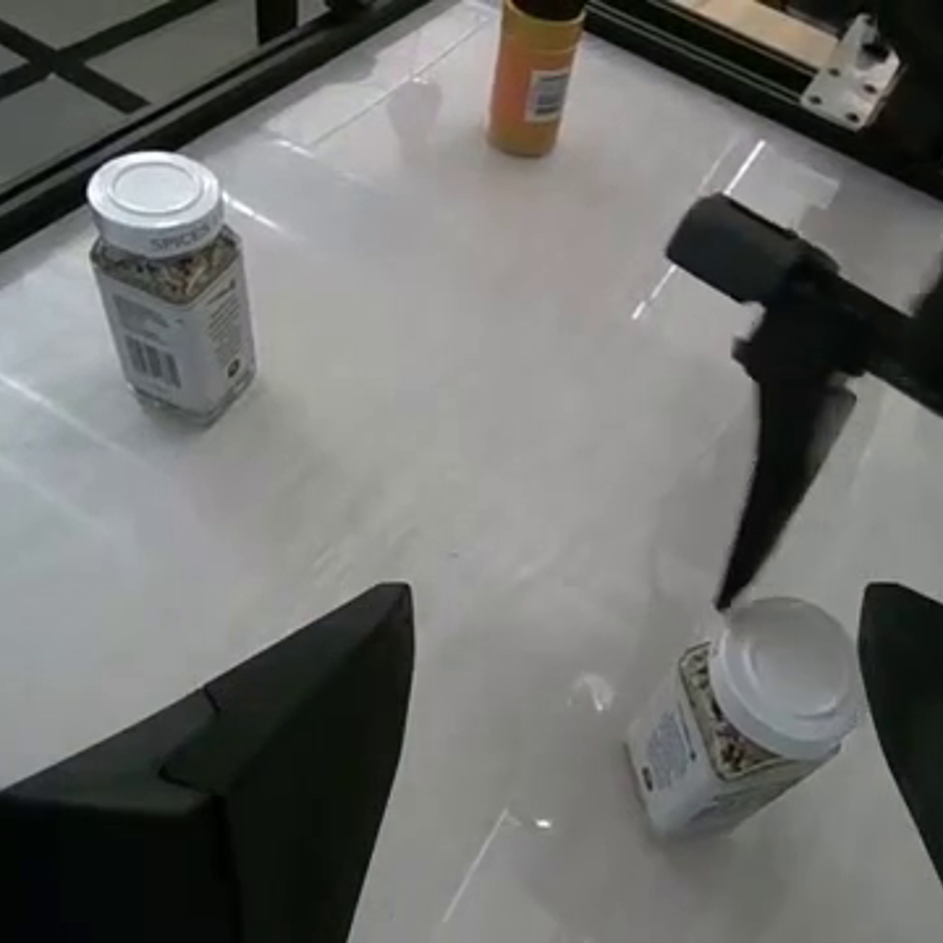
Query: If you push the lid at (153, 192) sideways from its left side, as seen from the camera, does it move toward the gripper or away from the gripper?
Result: Toward the gripper.
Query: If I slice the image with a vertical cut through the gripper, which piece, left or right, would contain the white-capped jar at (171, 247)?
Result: Left.
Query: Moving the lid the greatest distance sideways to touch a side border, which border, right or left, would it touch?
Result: Right.
